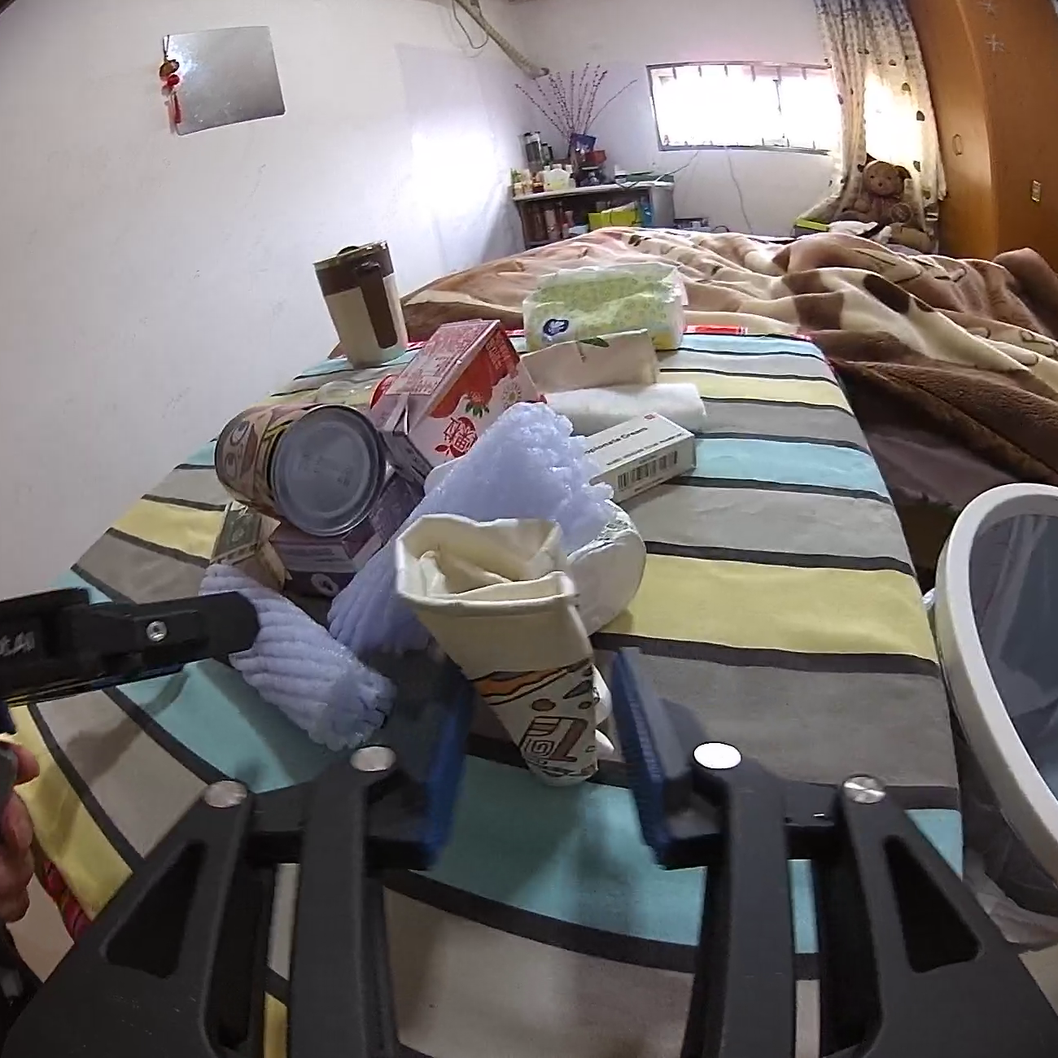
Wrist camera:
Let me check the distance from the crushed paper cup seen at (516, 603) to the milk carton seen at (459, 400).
13.0 cm

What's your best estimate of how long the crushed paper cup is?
6.0 cm

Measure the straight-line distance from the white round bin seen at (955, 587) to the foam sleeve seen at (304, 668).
24.0 cm

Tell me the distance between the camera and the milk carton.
19.8 cm

